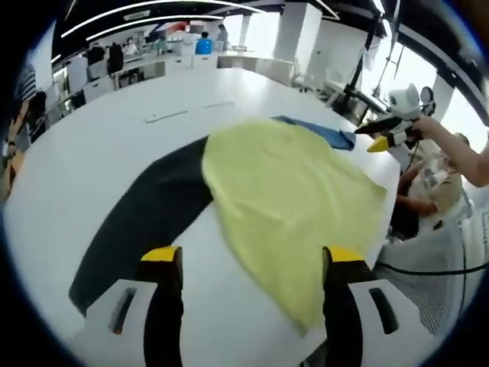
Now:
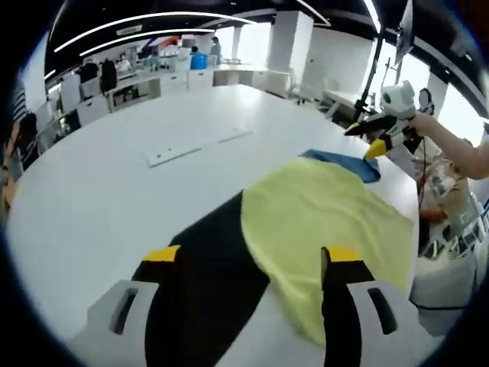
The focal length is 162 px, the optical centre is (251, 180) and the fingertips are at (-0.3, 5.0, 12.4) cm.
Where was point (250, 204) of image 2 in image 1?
[213, 144]
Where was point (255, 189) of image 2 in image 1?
[220, 135]
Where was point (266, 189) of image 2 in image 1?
[229, 136]
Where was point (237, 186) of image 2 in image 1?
[208, 135]
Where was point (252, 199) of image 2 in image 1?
[215, 141]
